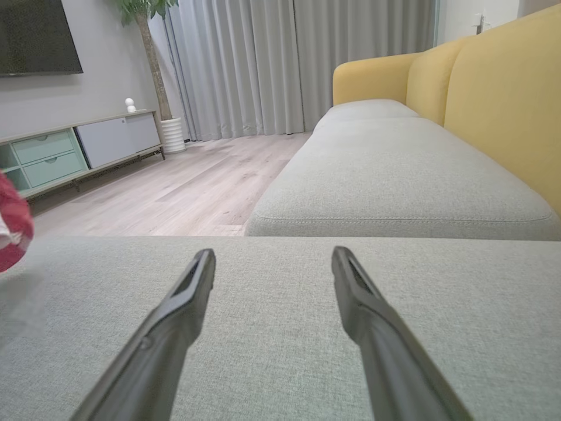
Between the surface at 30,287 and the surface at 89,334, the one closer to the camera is the surface at 89,334.
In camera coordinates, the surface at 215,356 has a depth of 0.199 m.
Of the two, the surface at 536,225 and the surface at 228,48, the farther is the surface at 228,48.
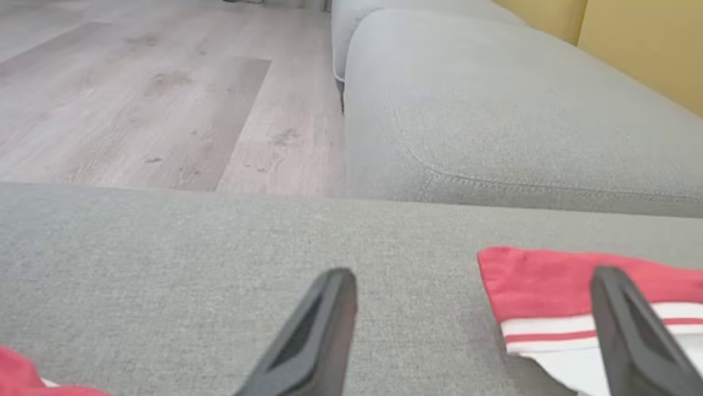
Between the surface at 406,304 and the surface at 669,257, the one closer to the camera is the surface at 406,304.
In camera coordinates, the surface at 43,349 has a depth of 0.251 m.
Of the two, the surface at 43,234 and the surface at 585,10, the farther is the surface at 585,10.
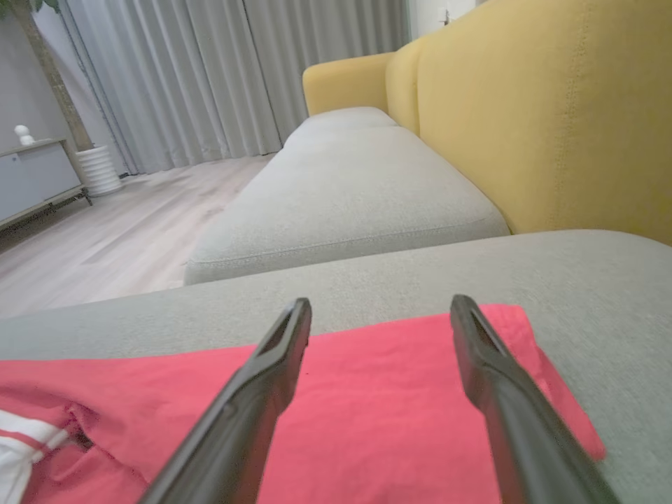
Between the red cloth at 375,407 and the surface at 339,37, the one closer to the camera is the red cloth at 375,407.
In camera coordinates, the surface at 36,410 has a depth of 0.194 m.
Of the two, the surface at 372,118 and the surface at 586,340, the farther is the surface at 372,118.
